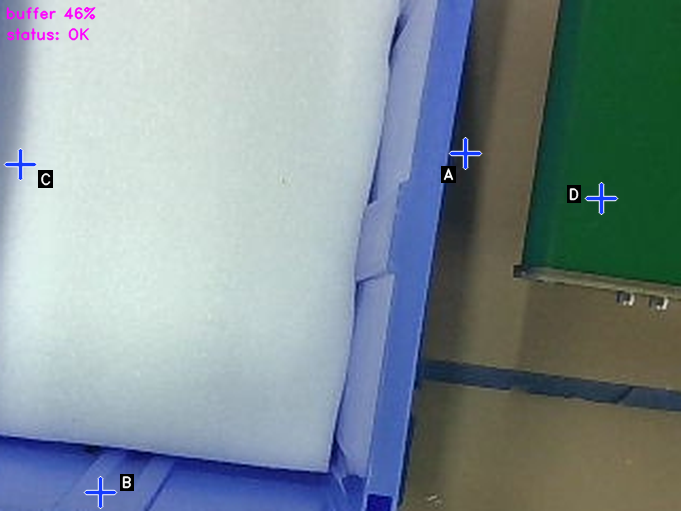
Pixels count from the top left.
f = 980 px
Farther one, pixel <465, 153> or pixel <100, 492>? Pixel <465, 153> is the more distant one.
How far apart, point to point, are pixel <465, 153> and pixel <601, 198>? About 9 centimeters.
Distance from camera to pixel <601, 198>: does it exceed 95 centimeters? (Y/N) N.
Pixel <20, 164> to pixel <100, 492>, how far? ~15 centimeters
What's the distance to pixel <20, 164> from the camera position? Approximately 42 centimeters.
